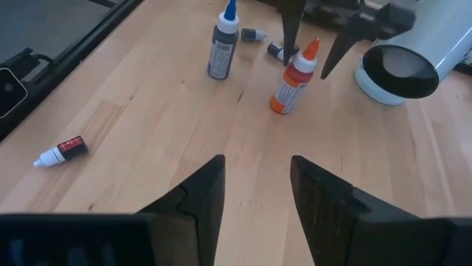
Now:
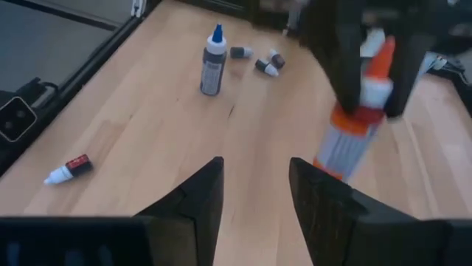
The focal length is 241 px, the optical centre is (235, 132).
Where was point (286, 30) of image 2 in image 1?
[303, 14]
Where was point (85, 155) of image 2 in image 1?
[79, 137]
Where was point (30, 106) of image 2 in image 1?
[20, 79]
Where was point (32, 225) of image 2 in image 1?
on the gripper
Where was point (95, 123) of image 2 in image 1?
[92, 103]
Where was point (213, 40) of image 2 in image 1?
[225, 17]
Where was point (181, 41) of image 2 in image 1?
[189, 20]
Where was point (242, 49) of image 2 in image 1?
[254, 31]
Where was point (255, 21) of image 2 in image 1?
[269, 2]
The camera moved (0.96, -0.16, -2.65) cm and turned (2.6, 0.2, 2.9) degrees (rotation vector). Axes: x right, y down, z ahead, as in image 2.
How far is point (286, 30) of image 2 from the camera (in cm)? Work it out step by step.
Match in image 1: (303, 14)
Lens distortion: small
Without the rotation = (303, 14) rotated by (-2.6, -0.2, -2.9) degrees = (295, 24)
Parallax in x = 295 - 286 = 9 px, too small to triangulate
Depth by eye ≈ 54.2 cm
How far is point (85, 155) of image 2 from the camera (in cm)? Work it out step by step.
Match in image 1: (79, 137)
Lens distortion: small
Without the rotation = (79, 137) rotated by (-2.6, -0.2, -2.9) degrees = (78, 156)
Parallax in x = 78 - 85 = -7 px, too small to triangulate
Depth by eye ≈ 28.3 cm
